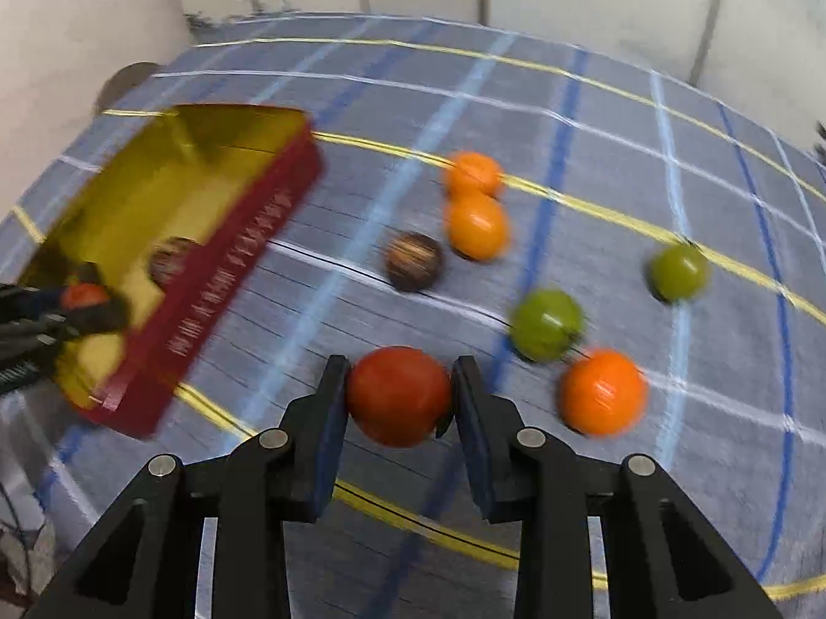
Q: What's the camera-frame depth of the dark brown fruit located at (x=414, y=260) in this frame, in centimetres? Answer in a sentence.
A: In camera coordinates, the dark brown fruit located at (x=414, y=260) has a depth of 20 centimetres.
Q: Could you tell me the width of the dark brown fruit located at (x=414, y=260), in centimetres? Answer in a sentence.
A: The physical width of the dark brown fruit located at (x=414, y=260) comes out to 3 centimetres.
